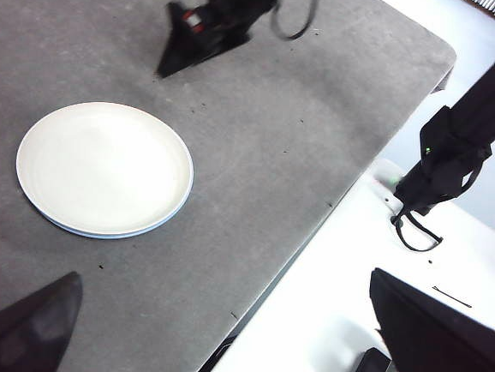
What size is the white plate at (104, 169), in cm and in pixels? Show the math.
True span: about 21.1 cm
Opposite edges: (16, 170), (193, 170)
Apparent span = 193 - 16 = 177 px
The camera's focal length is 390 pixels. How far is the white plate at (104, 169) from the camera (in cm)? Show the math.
Distance from the camera = focal length * true span / apparent span = 390 * 21.1 / 177 = 46.5 cm
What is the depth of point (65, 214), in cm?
45.3
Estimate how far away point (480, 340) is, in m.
0.079
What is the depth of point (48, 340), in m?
0.103
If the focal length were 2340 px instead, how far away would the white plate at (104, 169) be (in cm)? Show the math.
Distance from the camera = focal length * true span / apparent span = 2340 * 21.1 / 177 = 278.9 cm
